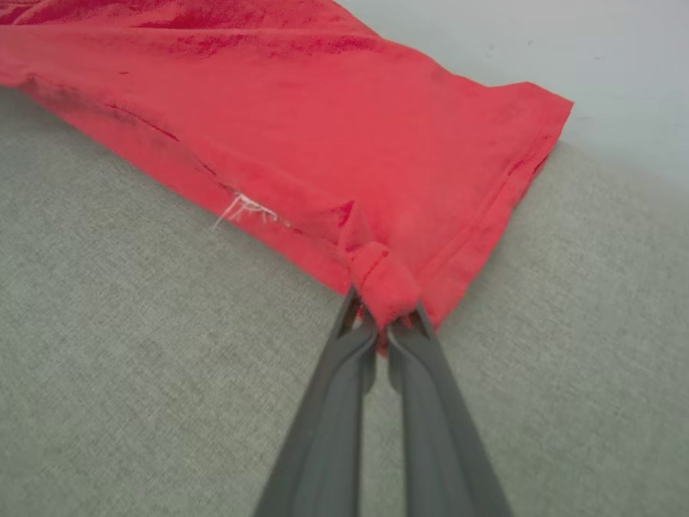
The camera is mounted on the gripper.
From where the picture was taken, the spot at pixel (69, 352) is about one hundred seventy-two millimetres away.
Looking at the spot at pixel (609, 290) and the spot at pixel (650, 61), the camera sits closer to the spot at pixel (609, 290).
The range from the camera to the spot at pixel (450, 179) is two hundred ten millimetres.
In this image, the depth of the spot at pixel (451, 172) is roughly two hundred fourteen millimetres.
